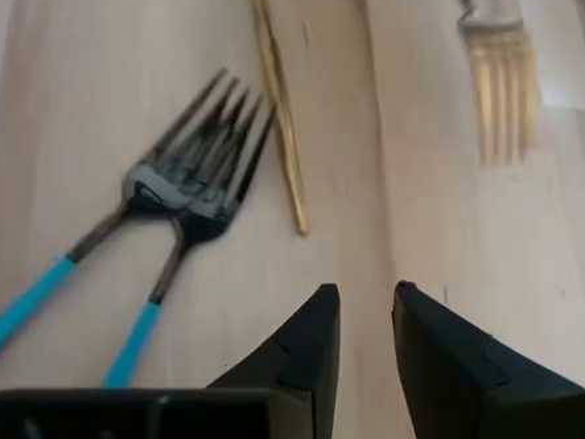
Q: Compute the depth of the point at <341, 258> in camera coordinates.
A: ~0.159 m.
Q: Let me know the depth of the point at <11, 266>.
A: ~0.136 m.
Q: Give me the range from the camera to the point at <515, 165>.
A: ~0.191 m.
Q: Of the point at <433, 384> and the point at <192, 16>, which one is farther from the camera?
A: The point at <192, 16>.
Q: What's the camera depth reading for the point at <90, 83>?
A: ~0.159 m.
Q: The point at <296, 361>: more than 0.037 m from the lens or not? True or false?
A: True.
